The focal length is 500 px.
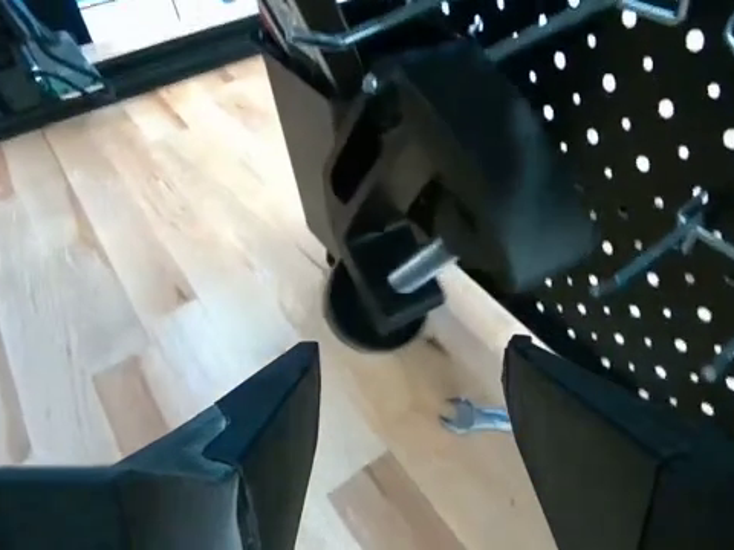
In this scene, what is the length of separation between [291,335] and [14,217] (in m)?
0.30

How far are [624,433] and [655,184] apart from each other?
164 mm

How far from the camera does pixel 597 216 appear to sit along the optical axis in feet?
0.75

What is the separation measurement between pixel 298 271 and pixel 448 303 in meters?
0.12

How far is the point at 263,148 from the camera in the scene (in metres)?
0.50

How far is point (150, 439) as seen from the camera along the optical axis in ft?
0.99

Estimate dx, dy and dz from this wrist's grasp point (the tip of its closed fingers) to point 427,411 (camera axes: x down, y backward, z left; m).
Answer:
(0.066, -0.197, -0.026)

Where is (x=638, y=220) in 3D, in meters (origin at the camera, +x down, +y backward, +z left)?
(-0.023, -0.210, -0.116)

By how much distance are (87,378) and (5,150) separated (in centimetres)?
33.6

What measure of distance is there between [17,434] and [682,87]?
39.1 centimetres

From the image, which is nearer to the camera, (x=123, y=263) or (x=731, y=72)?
(x=731, y=72)

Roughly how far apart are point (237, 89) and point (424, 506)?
1.650ft

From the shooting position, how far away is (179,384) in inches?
12.82

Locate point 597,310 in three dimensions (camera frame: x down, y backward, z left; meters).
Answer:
(0.019, -0.259, -0.121)

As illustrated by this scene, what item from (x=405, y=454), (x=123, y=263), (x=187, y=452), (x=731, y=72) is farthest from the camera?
(x=123, y=263)

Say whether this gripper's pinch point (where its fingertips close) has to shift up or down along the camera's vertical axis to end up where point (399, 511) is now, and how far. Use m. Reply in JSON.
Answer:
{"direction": "down", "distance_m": 0.110}

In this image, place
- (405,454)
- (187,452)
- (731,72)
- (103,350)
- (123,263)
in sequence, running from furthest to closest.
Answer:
(123,263)
(103,350)
(405,454)
(731,72)
(187,452)

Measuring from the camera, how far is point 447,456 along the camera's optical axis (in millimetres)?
287

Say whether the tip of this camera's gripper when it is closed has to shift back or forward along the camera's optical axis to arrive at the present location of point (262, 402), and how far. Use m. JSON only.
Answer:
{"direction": "back", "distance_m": 0.034}

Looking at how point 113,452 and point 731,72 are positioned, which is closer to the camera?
point 731,72

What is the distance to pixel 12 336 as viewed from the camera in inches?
14.05

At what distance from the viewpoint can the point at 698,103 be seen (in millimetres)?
166

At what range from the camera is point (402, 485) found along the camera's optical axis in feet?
0.91

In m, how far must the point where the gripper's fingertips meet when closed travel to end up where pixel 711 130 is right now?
0.14

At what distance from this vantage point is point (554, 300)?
0.29 m

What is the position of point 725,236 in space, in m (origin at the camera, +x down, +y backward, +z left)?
(-0.014, -0.180, -0.132)
